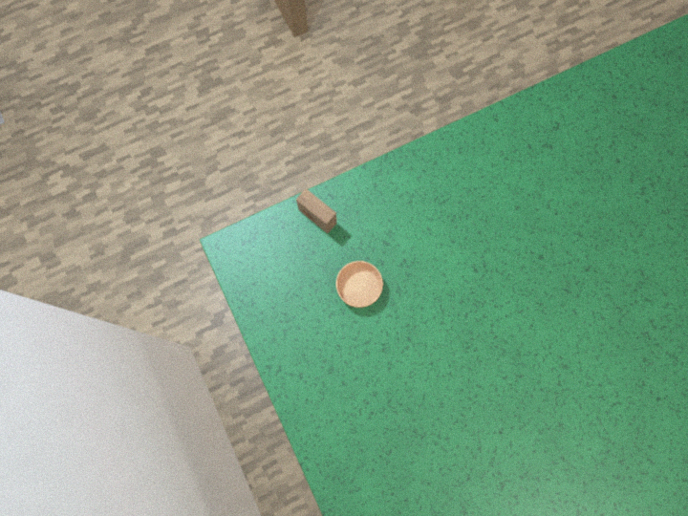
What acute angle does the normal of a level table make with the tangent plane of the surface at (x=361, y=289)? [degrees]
90°
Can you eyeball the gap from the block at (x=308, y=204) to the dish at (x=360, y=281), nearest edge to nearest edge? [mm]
73 millimeters
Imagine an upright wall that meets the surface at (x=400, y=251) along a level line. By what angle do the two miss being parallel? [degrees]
90°
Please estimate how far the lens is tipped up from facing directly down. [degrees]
14°
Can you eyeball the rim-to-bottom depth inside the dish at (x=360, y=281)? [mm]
25 millimeters
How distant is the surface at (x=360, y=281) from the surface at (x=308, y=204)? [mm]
165 millimeters
